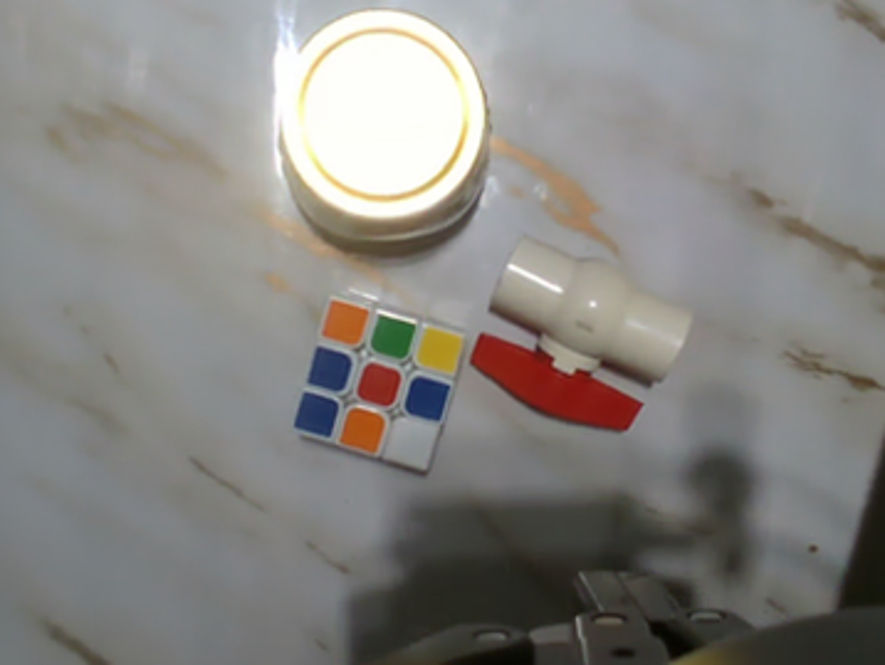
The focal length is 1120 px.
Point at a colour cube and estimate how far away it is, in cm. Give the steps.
Location: (386, 357)
Endpoints: (312, 361), (449, 403)
Size in pixels = √((449 − 312)² + (403 − 361)²) = 143 px
Real size ≈ 5.4 cm
Depth = focal length × real size / size in pixels = 1120 × 5.4 / 143 = 42.3 cm
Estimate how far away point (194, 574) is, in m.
0.475
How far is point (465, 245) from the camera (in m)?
0.470
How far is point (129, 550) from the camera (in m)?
0.474
